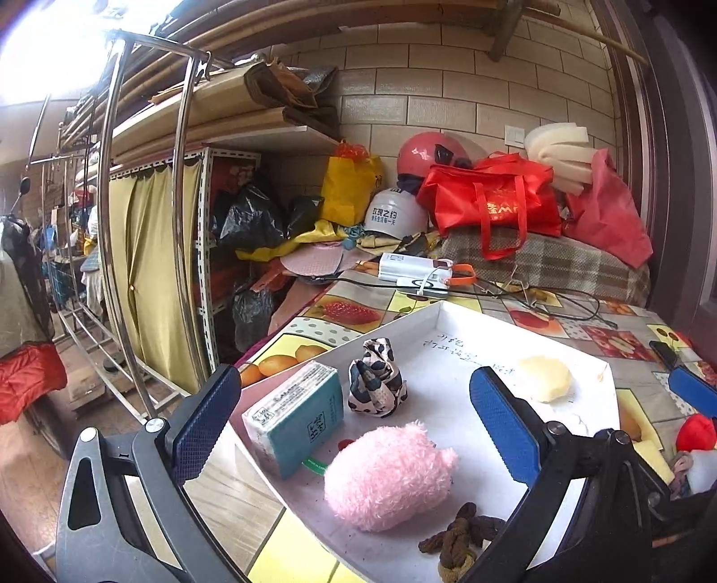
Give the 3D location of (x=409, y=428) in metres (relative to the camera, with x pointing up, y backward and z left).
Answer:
(-0.081, -0.150, -0.033)

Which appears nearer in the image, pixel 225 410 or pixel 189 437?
pixel 189 437

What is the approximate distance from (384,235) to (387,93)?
624mm

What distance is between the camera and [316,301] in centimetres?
41.3

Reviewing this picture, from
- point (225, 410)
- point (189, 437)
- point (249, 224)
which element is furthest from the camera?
point (249, 224)

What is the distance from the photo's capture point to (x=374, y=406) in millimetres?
183

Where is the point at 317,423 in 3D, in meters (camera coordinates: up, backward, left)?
(-0.083, -0.163, 0.024)

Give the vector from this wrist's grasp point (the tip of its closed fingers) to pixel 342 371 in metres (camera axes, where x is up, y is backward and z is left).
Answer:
(-0.033, -0.105, 0.011)

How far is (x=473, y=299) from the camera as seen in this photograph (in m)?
0.479

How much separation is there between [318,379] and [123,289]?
4.546 feet

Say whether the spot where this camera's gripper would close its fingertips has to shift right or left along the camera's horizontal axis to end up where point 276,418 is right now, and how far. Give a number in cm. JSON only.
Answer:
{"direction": "left", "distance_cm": 4.3}

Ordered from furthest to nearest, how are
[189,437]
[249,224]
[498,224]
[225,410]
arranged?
[249,224]
[498,224]
[225,410]
[189,437]

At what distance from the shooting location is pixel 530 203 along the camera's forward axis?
1.878ft

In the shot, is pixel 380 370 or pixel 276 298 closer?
pixel 380 370

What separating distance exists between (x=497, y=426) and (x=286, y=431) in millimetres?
111

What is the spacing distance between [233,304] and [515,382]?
35.72 inches

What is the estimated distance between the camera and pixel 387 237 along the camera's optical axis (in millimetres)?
825

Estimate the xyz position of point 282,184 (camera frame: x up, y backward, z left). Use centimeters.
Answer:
(45.6, -107.4, 30.3)

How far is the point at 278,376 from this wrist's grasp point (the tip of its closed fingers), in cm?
8.3

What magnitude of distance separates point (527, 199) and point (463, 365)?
54.1 centimetres

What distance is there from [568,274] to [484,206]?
31.8 centimetres

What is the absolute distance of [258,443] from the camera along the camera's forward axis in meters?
0.132

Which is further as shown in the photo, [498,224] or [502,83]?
[502,83]

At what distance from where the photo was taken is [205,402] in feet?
0.262

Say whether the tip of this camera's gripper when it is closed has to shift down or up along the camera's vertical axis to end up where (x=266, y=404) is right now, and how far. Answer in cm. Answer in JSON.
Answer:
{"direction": "down", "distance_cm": 2.9}

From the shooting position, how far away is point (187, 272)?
2.636 feet

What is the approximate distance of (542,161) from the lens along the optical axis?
61.6 cm
